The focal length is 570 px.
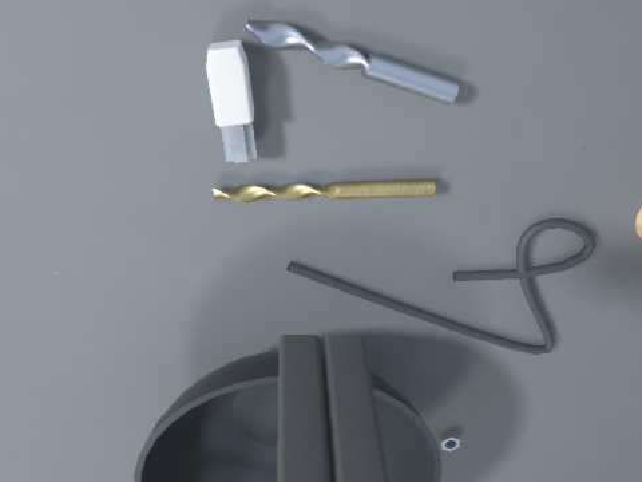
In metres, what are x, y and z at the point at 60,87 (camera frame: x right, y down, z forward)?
(-0.094, -0.055, 0.202)

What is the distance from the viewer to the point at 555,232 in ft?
0.841

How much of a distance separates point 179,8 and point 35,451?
24.1 centimetres

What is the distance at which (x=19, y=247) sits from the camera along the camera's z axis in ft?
0.764

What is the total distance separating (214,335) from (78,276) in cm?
6.7

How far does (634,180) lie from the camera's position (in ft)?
0.810

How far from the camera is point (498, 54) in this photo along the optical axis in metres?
0.213

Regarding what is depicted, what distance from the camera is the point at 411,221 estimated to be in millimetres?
246

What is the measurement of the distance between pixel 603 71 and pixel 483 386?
162mm

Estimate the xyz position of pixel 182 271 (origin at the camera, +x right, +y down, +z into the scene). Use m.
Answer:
(-0.061, 0.013, 0.247)

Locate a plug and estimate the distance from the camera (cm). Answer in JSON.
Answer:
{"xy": [232, 99], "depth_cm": 19.7}

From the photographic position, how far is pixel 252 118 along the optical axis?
20.2 centimetres

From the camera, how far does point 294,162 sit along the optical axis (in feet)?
0.743

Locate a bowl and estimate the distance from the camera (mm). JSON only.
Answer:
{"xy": [249, 430], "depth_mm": 297}

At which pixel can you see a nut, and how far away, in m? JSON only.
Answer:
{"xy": [450, 441], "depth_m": 0.321}

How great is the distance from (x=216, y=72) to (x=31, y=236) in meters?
0.108

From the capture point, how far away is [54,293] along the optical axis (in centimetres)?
24.7
